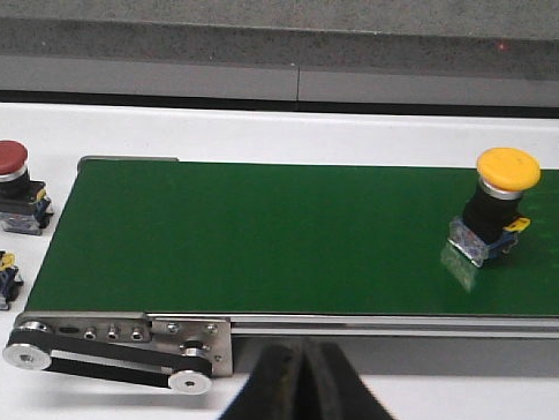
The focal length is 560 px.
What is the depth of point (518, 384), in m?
0.406
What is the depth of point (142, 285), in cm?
36.4
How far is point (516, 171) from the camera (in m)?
0.346
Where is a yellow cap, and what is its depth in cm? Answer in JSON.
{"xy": [511, 170], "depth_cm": 34.6}
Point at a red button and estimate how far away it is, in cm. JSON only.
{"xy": [4, 156], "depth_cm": 43.6}
